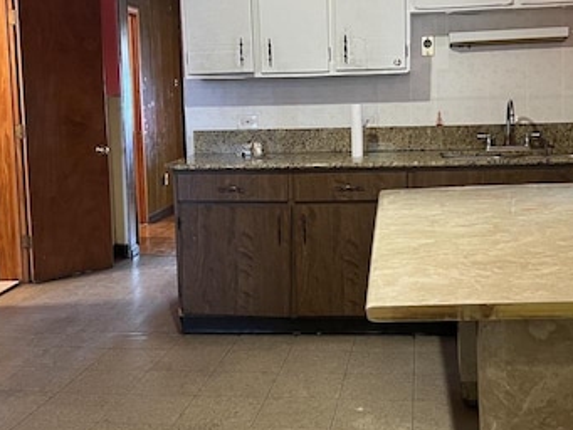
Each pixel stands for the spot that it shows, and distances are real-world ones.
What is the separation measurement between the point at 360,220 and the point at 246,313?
0.79 meters

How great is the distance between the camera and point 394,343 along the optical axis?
12.7 feet

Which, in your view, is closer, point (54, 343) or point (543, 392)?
point (543, 392)

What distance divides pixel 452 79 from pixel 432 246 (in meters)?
2.51

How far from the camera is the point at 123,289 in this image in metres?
5.15

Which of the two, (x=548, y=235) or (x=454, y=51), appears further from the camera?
(x=454, y=51)

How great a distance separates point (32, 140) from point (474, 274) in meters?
4.13

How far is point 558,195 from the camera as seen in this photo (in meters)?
3.02

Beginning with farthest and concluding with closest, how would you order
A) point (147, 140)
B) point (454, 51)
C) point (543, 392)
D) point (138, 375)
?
point (147, 140) > point (454, 51) > point (138, 375) > point (543, 392)

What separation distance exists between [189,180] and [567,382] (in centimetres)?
239

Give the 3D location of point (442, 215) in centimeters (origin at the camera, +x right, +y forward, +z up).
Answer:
(54, 264, 0)

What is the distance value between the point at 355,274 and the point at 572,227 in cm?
173

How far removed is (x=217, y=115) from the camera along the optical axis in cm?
459

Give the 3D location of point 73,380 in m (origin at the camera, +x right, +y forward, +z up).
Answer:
(-0.97, 3.54, -0.75)

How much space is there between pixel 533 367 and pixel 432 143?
2.46 meters

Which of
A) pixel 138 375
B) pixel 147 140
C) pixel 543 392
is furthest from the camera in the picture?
pixel 147 140

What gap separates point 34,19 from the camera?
5.20 m

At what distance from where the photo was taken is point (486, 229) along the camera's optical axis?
2360mm

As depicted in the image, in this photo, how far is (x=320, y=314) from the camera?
404 cm

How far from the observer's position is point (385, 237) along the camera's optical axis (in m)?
2.32

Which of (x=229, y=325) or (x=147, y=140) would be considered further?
(x=147, y=140)

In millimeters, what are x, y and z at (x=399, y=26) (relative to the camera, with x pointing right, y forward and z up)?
(618, 4142, 1037)

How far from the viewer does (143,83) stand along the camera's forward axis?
760 centimetres
